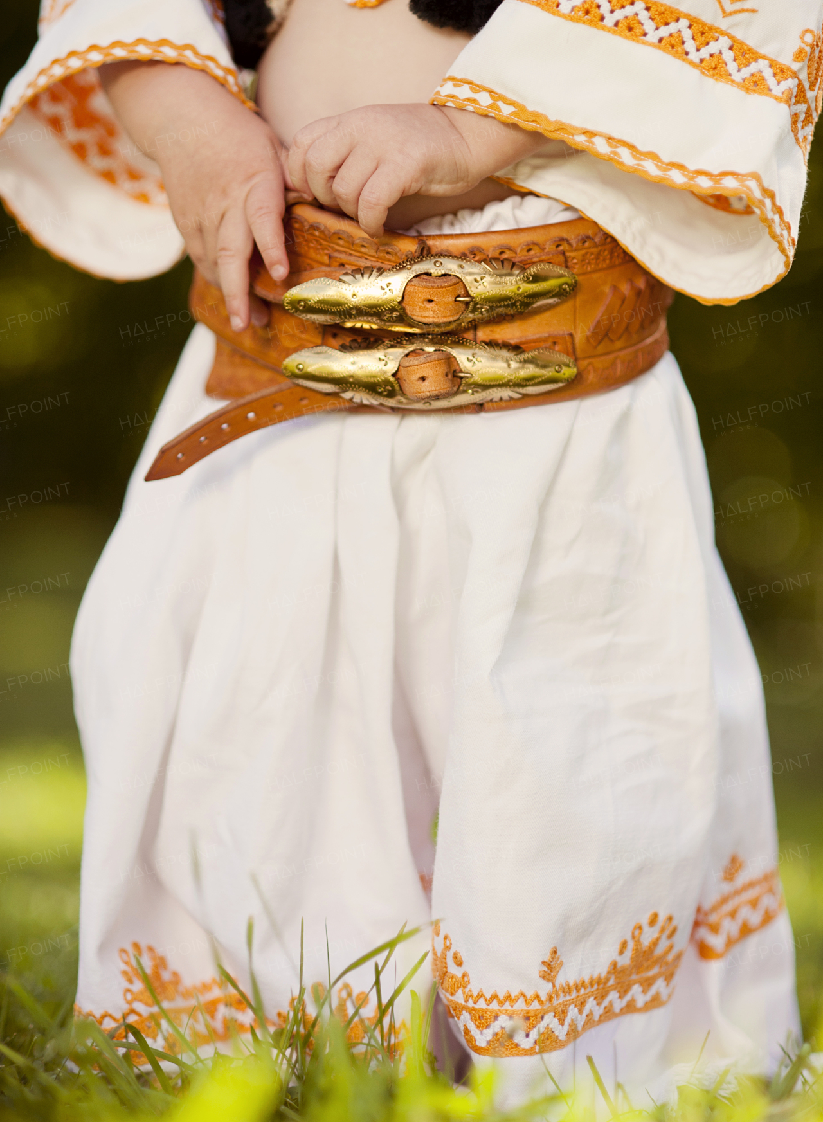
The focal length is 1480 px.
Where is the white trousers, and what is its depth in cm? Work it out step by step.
Position in the image: (453, 707)
Edges: (94, 572), (784, 909)
Size in pixels = √((784 - 94)² + (909 - 572)²) = 768 px
Physical size ≈ 36.7 cm
Distance = focal length · physical size / size in pixels = 1480 · 36.7 / 768 = 70.7 cm
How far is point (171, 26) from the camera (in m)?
0.683
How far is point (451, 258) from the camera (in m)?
0.653
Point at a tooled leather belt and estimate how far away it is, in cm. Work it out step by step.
Position in the image: (424, 325)
Edges: (218, 356), (670, 293)
Size in pixels = √((670 - 218)² + (356 - 293)²) = 456 px
Physical size ≈ 20.7 cm
Distance = focal length · physical size / size in pixels = 1480 · 20.7 / 456 = 67.2 cm
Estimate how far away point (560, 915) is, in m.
0.675
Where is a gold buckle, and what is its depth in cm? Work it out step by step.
Position in the image: (431, 294)
Edges: (283, 303), (577, 283)
Size in pixels = √((577 - 283)² + (303 - 283)²) = 295 px
Physical size ≈ 13.0 cm
Distance = focal length · physical size / size in pixels = 1480 · 13.0 / 295 = 65.2 cm
